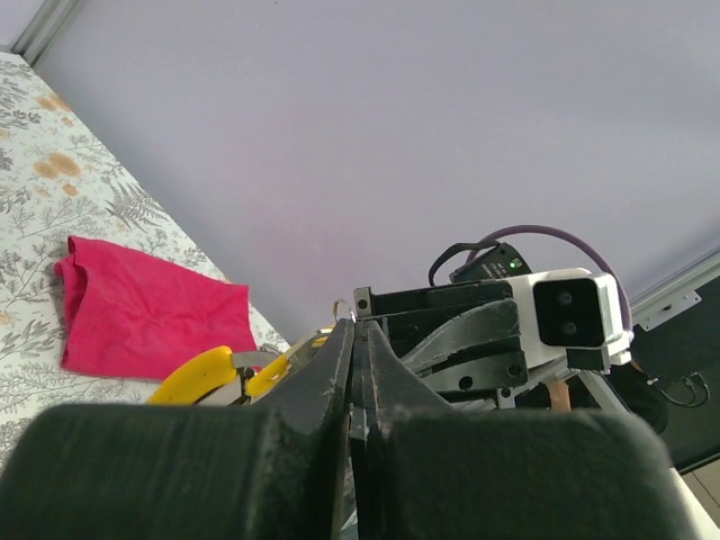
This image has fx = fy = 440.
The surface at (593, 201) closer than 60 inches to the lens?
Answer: yes
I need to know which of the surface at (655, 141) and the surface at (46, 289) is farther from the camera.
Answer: Farther: the surface at (655, 141)
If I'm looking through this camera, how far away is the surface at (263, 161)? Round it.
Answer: Maybe 31 inches.
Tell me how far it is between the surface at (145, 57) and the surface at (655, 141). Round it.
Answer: It's about 34 inches.
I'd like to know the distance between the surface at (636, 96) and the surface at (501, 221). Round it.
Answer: It comes to 11 inches.
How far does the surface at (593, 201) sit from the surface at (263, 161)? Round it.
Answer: Around 22 inches, point to point.
